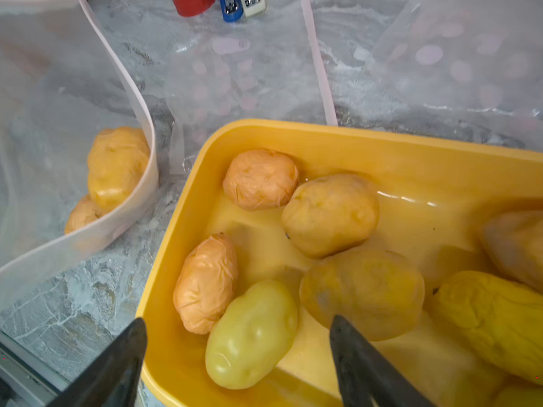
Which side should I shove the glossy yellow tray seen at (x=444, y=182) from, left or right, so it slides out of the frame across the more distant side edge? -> right
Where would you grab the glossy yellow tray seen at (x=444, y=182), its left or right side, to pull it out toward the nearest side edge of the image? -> right
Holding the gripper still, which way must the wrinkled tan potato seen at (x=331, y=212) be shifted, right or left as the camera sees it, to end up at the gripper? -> left
